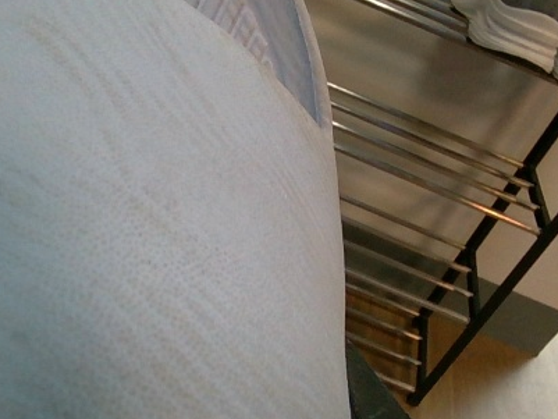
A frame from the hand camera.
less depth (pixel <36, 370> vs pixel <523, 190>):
pixel <36, 370>
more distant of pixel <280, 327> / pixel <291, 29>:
pixel <291, 29>
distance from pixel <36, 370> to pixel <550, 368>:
1.091m
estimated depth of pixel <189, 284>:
0.061m
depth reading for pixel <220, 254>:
0.064m
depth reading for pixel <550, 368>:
0.980m
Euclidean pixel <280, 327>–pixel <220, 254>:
0.012m
